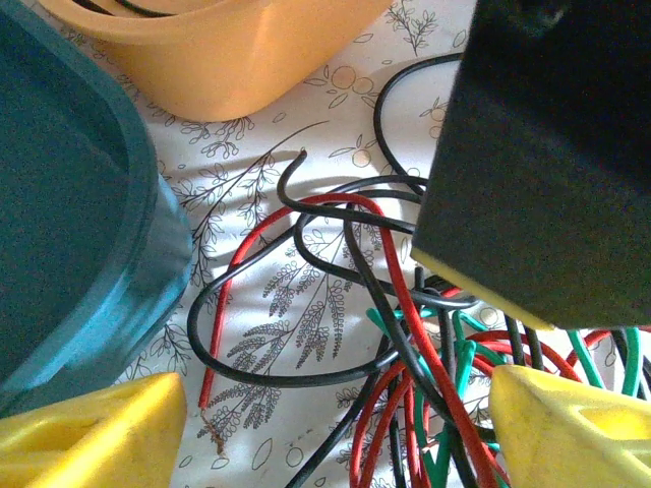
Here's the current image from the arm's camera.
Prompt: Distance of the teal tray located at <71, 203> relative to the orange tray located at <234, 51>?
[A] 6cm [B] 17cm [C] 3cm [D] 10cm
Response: [D]

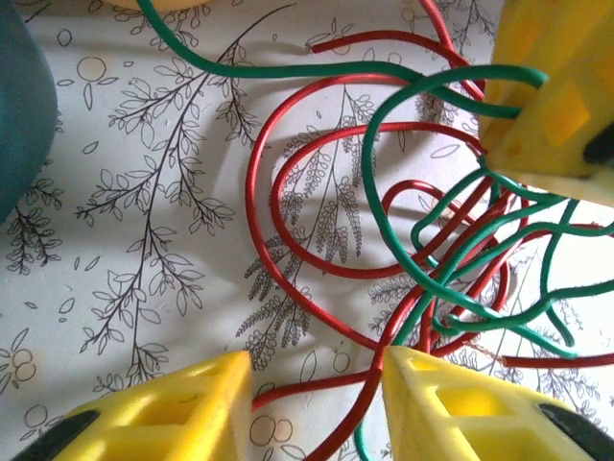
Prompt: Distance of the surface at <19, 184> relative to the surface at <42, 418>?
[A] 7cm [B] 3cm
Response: [A]

